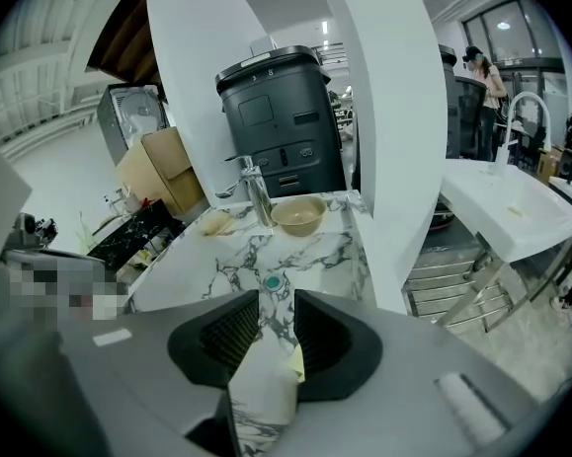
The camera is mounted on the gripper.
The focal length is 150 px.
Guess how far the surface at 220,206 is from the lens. 44.6 centimeters
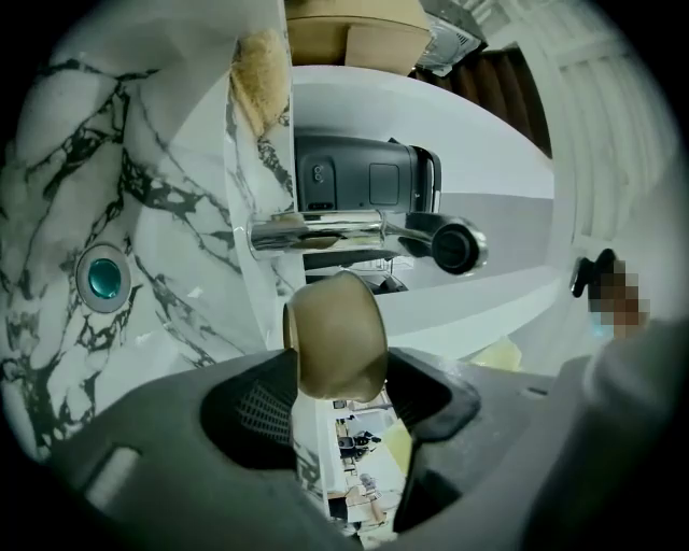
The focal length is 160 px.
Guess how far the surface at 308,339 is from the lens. 8.5 centimeters
